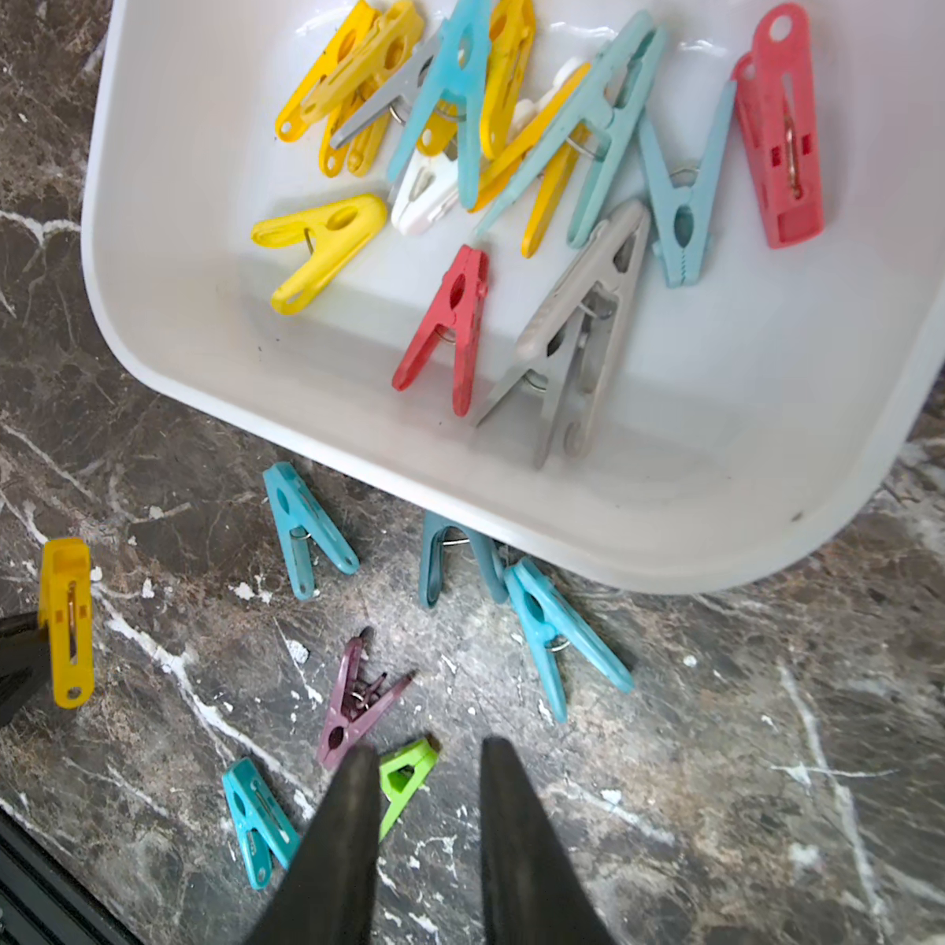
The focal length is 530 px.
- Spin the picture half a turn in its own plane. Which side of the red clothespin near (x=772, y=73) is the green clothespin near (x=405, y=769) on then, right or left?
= right
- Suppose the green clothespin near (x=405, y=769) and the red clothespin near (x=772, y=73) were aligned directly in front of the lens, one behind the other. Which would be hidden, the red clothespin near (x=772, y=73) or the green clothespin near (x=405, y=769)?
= the green clothespin
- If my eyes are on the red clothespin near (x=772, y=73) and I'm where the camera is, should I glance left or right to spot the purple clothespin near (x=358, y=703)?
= left
